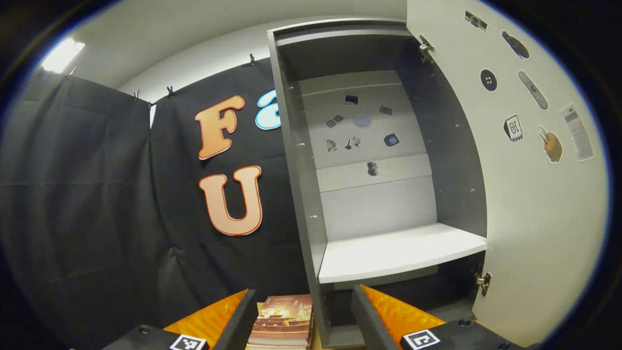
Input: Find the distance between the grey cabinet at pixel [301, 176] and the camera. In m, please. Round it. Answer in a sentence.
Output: The grey cabinet at pixel [301, 176] lies at roughly 0.34 meters from the camera.
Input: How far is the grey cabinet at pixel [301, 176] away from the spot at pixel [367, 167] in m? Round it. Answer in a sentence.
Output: Measured point to point, the grey cabinet at pixel [301, 176] and the spot at pixel [367, 167] are 0.31 meters apart.
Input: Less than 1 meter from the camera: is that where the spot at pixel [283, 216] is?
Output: Yes.
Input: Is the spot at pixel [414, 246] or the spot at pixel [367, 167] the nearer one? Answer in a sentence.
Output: Of the spot at pixel [414, 246] and the spot at pixel [367, 167], the camera is closer to the spot at pixel [414, 246].
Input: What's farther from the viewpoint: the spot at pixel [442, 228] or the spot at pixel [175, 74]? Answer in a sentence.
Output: Seen from the camera, of the spot at pixel [442, 228] and the spot at pixel [175, 74] the further one is the spot at pixel [175, 74].
